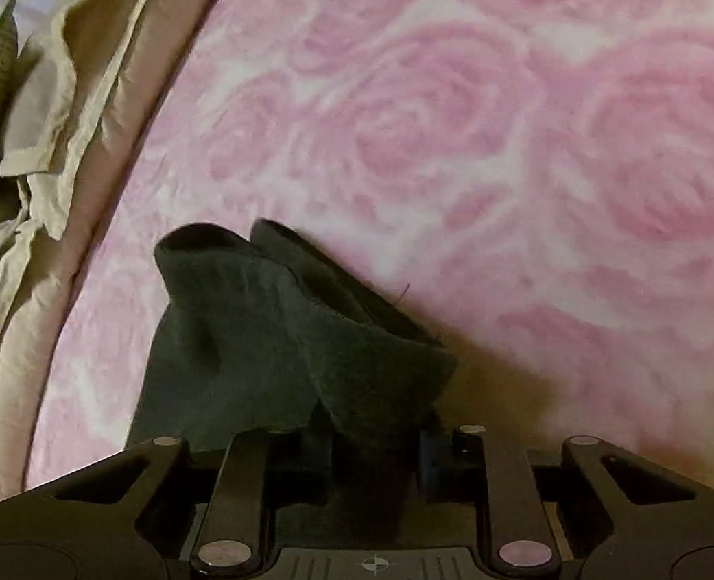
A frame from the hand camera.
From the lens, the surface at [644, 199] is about 0.152 metres away.
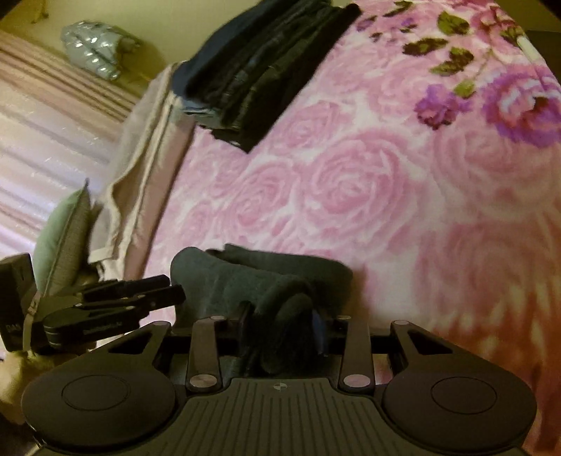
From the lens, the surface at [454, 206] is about 0.125 metres away.
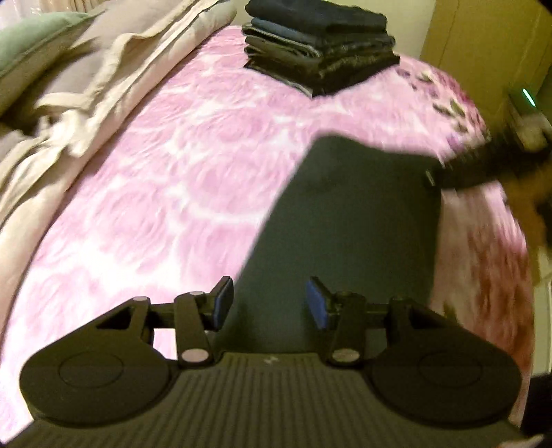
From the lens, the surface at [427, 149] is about 0.380 metres away.
